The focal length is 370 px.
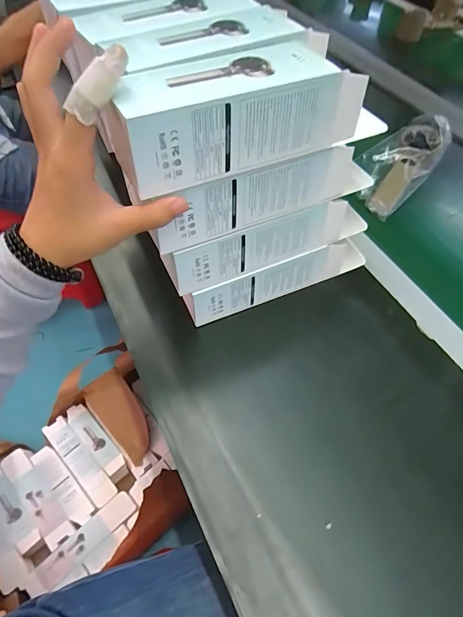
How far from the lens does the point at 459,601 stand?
292 mm

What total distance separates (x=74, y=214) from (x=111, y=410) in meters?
0.863

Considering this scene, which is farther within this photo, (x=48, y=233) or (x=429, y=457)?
(x=429, y=457)

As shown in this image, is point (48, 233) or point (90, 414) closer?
point (48, 233)

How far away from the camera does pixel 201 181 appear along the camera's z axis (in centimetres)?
27.3

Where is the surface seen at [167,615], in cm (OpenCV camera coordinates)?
(-6.6, 31.8, 38.6)

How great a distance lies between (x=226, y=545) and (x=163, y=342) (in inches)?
8.10

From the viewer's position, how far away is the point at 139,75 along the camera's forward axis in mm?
253

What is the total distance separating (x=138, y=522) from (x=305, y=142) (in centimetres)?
82.3

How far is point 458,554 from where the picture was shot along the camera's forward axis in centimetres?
31.0

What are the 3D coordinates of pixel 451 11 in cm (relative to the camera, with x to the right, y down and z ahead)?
(56.4, -76.3, 95.7)

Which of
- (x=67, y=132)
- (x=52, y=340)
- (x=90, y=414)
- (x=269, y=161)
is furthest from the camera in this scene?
(x=52, y=340)

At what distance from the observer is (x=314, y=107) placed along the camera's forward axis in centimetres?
27.7

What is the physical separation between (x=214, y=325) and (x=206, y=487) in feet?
0.544

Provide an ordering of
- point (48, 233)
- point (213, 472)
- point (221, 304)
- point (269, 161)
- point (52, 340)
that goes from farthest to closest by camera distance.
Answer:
1. point (52, 340)
2. point (221, 304)
3. point (213, 472)
4. point (269, 161)
5. point (48, 233)

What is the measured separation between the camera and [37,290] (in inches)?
10.88

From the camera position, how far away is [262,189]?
1.023 feet

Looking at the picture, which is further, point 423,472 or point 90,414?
point 90,414

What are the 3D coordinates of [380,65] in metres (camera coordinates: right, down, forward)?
(0.372, -0.605, 0.929)

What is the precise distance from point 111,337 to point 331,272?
101.6cm

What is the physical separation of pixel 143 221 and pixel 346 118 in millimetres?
182

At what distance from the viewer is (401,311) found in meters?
0.431

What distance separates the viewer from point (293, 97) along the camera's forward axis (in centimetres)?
26.4
